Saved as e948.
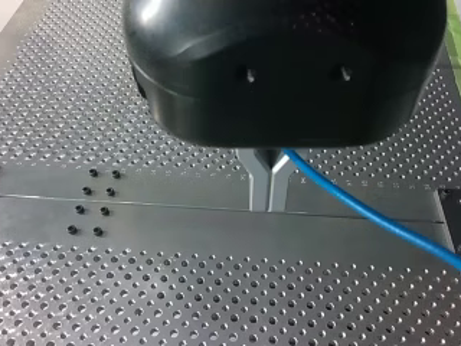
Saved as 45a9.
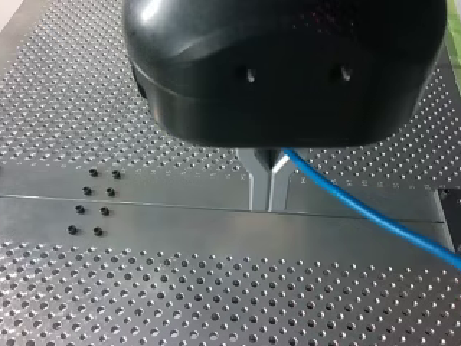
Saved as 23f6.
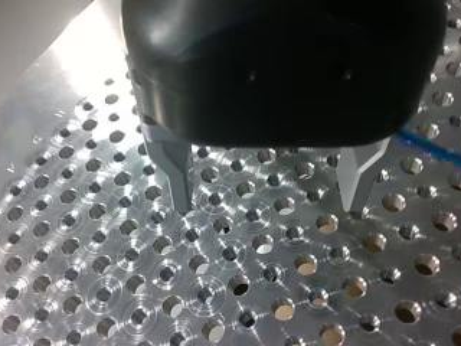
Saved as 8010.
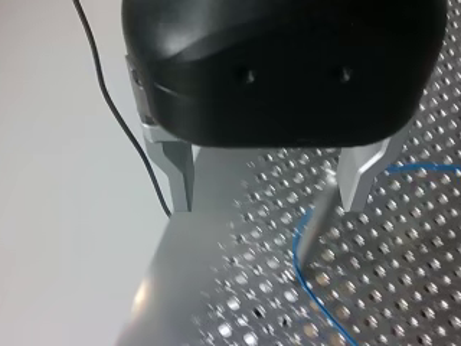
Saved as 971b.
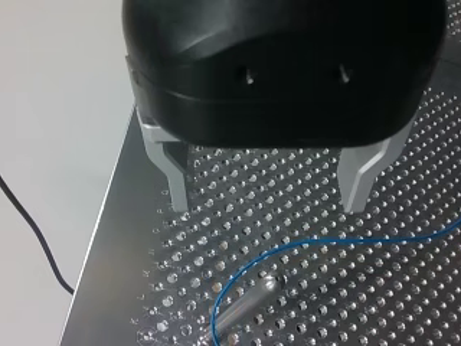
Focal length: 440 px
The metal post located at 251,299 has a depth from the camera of 25.1 centimetres.
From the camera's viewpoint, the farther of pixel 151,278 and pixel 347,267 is pixel 347,267.
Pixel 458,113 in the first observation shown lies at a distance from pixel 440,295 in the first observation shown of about 31.8 centimetres.
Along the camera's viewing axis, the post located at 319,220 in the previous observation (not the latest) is 36.4 centimetres out.
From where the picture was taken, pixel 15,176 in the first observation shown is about 57.6 centimetres away.
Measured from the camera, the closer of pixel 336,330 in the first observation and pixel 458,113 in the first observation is pixel 336,330 in the first observation.
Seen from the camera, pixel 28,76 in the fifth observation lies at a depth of 106.2 centimetres.
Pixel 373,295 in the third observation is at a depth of 16.4 centimetres.
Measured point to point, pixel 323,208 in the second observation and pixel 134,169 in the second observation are 25.2 centimetres apart.
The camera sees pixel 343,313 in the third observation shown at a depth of 16.3 centimetres.
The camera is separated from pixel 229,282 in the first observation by 47.7 centimetres.
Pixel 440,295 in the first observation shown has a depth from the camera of 46.9 centimetres.
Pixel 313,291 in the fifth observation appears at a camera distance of 40.3 centimetres.
